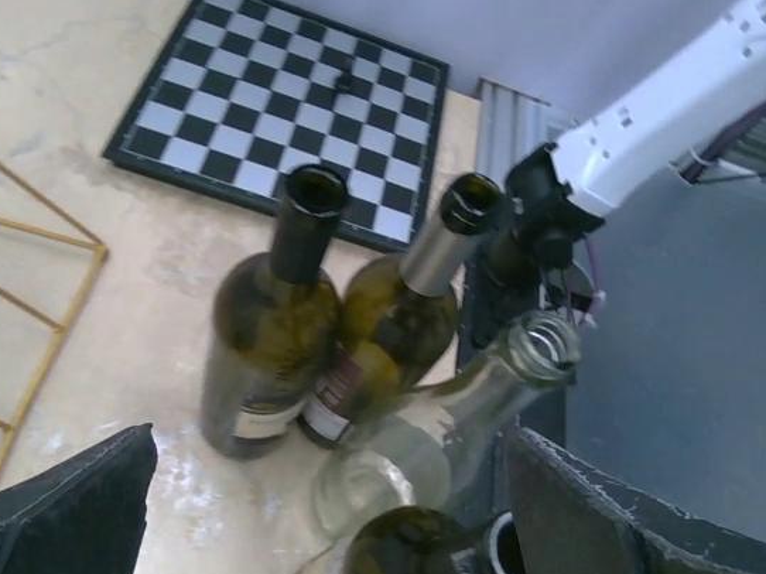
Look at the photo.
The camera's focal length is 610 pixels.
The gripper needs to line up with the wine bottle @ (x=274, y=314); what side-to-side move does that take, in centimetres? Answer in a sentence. In the left-right direction, the wine bottle @ (x=274, y=314) is displaced from the claw by 3.6 centimeters to the left.
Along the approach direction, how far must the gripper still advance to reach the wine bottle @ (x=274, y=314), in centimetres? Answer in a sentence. The approach-axis offset between the TCP and the wine bottle @ (x=274, y=314) is 13.8 centimeters.
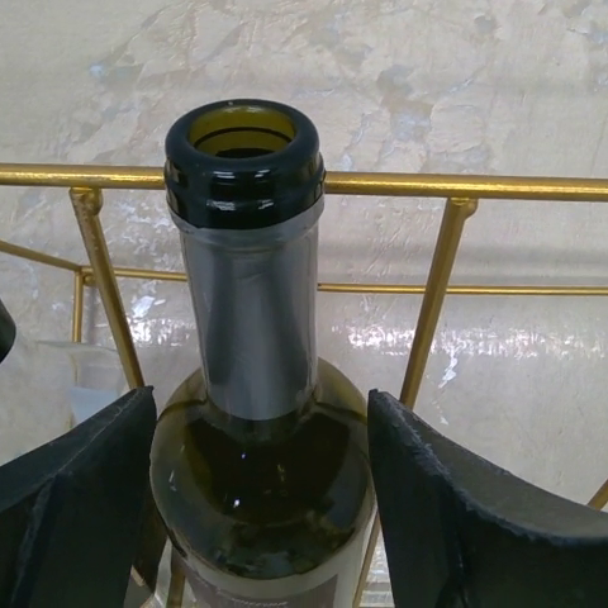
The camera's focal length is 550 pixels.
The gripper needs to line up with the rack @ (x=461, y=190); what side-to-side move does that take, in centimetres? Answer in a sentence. In the left-right direction, the rack is displaced from the claw by 4.5 centimeters to the right.
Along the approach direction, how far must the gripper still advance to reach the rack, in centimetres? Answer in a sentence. The approach-axis offset between the TCP and the rack is 1.7 centimeters.
